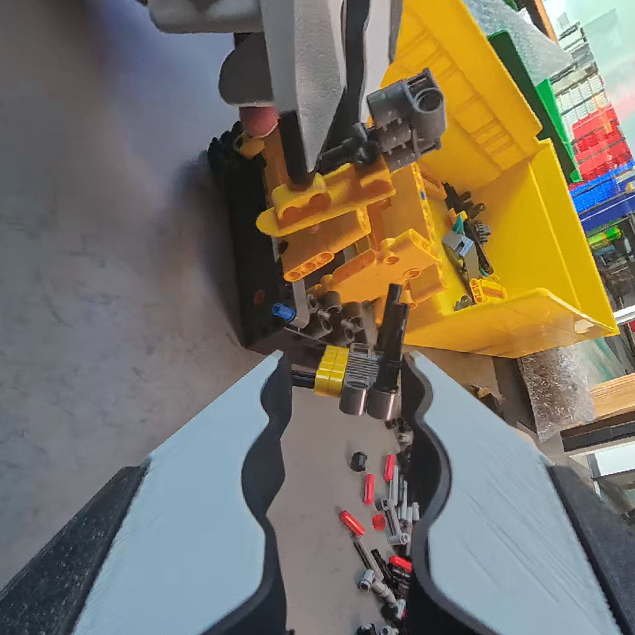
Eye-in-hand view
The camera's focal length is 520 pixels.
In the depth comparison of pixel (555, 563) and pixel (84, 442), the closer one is pixel (555, 563).
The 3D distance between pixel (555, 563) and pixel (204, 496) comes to 5.6cm.
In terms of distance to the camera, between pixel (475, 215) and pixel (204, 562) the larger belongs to pixel (475, 215).
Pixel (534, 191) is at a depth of 55.0cm.
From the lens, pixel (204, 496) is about 8.4cm away.
